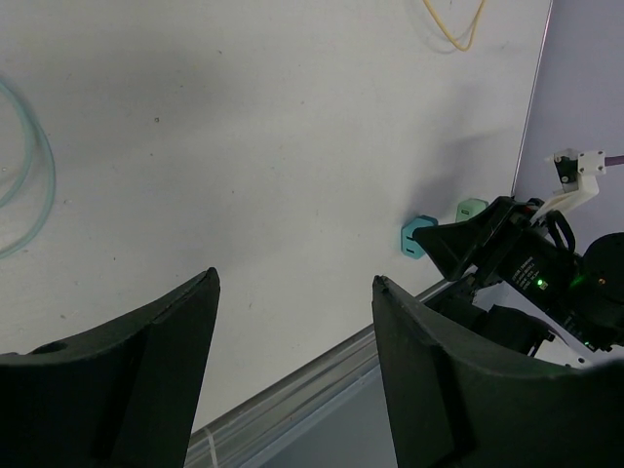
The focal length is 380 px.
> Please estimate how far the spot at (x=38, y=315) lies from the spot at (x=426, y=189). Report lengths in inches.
Approx. 16.6 in.
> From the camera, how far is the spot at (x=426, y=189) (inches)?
Approx. 19.2 in.
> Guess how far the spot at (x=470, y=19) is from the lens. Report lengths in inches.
Approx. 17.3 in.
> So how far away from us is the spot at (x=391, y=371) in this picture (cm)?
Approx. 11.3 cm.
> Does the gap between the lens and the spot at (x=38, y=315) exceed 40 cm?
No.
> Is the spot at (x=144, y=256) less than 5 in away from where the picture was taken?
No.
